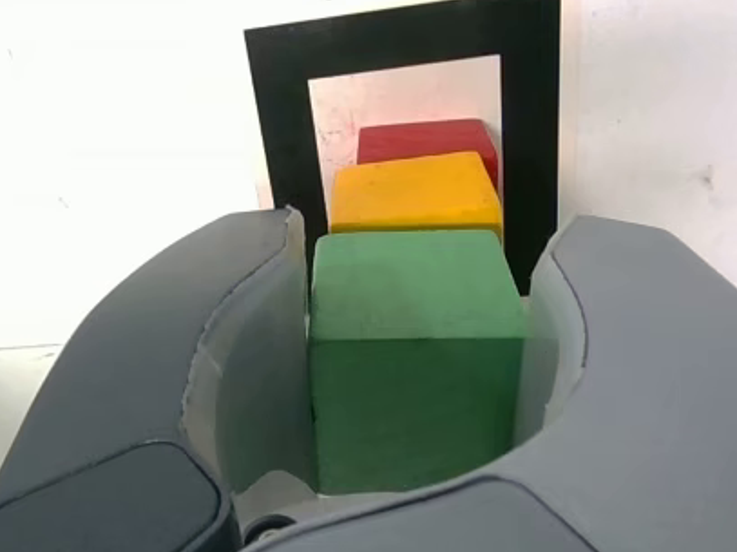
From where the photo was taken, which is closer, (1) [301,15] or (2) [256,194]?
(1) [301,15]

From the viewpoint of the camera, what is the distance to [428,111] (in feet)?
0.772

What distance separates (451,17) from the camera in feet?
0.727

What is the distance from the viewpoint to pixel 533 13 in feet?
0.728

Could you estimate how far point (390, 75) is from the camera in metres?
0.230

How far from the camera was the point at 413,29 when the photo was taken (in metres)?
0.223

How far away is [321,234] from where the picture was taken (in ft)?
0.838

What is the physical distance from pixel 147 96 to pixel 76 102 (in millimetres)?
25

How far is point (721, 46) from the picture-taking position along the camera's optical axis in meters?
0.227

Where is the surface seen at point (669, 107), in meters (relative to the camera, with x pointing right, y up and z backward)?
(0.095, 0.054, -0.236)

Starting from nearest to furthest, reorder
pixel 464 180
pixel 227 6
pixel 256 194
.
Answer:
pixel 464 180 < pixel 227 6 < pixel 256 194

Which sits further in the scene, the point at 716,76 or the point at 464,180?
the point at 716,76

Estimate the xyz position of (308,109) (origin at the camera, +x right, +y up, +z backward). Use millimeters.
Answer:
(-20, 55, -234)

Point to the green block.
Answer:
[419, 390]

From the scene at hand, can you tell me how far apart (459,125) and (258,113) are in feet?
0.217

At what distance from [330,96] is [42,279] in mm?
133

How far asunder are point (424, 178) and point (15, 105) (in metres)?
0.149

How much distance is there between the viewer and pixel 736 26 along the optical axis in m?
0.224
